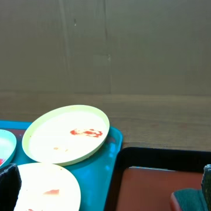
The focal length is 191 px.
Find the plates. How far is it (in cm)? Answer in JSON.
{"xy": [65, 138], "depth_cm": 41.3}
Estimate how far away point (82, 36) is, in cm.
60.0
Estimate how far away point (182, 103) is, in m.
0.550
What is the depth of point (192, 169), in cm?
31.1
